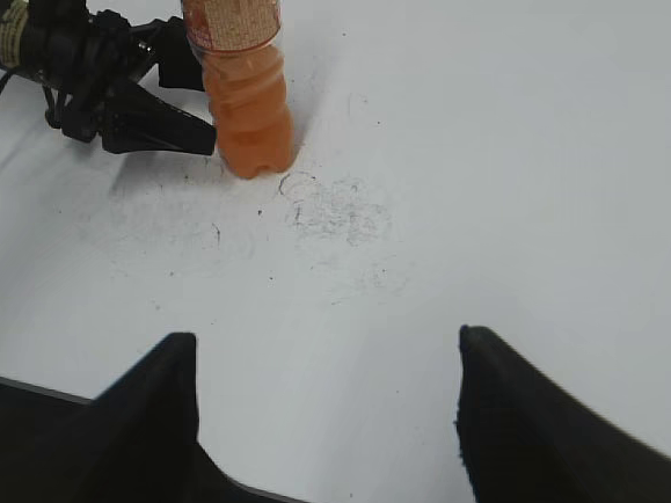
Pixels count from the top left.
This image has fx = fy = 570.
Distance of the bottle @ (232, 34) from the lens?
a) 32.2 centimetres b) 57.7 centimetres
a) 32.2 centimetres
how much sideways and how much vertical for the gripper to target the bottle
a) left by 4.9 centimetres; down by 5.4 centimetres b) left by 4.9 centimetres; up by 5.4 centimetres c) right by 4.9 centimetres; down by 5.4 centimetres d) right by 4.9 centimetres; up by 5.4 centimetres
b) left by 4.9 centimetres; up by 5.4 centimetres
